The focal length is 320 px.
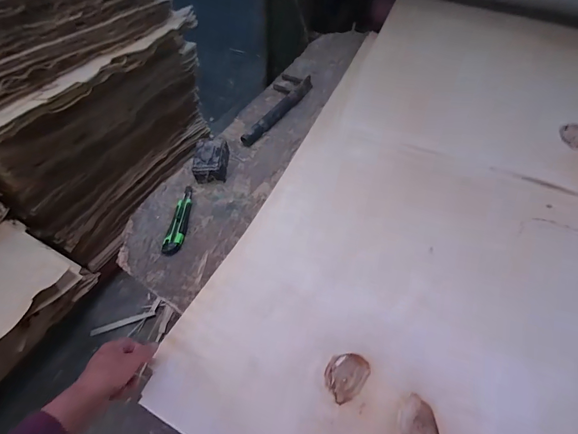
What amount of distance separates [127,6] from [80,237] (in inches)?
32.63

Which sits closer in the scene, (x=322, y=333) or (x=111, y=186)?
(x=322, y=333)

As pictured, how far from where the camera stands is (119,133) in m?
1.13

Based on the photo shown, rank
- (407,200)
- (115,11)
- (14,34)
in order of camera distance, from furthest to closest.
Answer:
1. (115,11)
2. (14,34)
3. (407,200)

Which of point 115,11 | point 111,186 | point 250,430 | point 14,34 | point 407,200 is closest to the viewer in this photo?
point 250,430

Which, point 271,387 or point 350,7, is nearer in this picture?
point 271,387

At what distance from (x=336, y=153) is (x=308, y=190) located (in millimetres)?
137

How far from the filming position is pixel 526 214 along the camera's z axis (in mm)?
702

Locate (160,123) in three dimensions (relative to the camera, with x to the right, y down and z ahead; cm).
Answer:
(-54.5, -39.7, 130.5)

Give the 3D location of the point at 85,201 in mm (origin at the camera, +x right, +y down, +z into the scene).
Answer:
(-743, -56, 1140)

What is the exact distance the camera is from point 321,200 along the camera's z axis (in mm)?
700

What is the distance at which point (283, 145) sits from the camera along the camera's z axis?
0.85 metres

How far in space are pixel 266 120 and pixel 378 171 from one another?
1.125ft

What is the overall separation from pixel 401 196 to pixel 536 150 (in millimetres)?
378

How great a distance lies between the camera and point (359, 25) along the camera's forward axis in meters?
1.27

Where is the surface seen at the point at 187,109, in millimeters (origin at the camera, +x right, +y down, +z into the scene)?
(-464, -489, 1407)

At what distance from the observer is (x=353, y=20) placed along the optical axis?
1.26 m

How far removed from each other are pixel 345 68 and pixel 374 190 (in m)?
0.53

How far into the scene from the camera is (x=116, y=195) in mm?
1270

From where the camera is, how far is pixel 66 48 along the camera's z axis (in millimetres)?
885

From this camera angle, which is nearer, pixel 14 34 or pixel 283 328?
pixel 283 328

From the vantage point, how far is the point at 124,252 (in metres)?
0.71

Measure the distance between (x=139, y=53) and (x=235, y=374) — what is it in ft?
3.25
